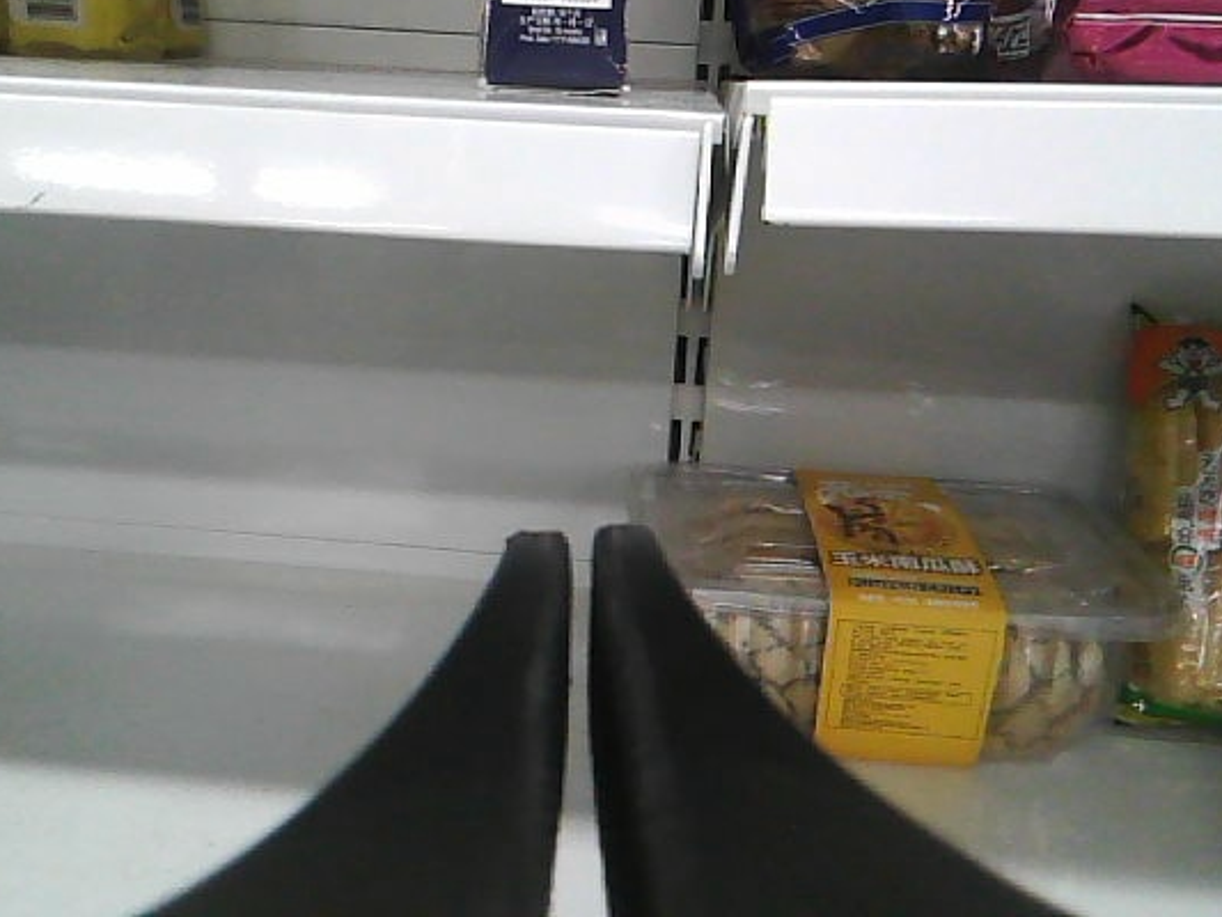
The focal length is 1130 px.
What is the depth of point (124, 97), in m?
0.271
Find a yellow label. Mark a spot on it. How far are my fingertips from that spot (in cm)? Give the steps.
Where the fingertips would meet: at (575, 614), depth: about 12.0 cm
Yellow label: at (895, 610), depth: about 47.2 cm
Forward = object depth - fingertip depth = 47.2 - 12.0 = 35.2 cm
Right of the fingertips: about 13.2 cm
Down from the fingertips: about 8.6 cm
Distance = sqrt(forward^2 + right^2 + down^2) = sqrt(35.2^2 + 13.2^2 + 8.6^2) = 38.6 cm
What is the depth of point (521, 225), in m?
0.260
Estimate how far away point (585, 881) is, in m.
0.439
